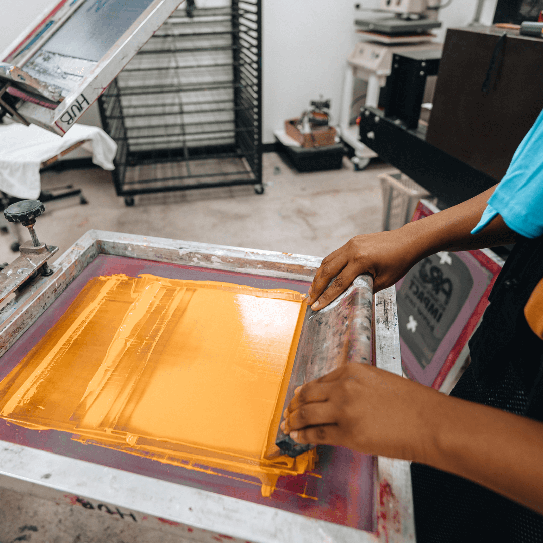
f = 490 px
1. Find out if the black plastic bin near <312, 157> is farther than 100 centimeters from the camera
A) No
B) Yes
B
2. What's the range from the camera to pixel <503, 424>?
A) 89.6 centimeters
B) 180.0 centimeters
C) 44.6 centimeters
C
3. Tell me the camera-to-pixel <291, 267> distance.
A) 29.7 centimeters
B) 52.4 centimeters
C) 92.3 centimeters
C
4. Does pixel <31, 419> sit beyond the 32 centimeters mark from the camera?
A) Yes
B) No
A
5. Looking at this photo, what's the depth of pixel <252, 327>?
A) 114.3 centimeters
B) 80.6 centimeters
B
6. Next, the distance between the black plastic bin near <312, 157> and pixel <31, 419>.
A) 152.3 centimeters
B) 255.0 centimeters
B
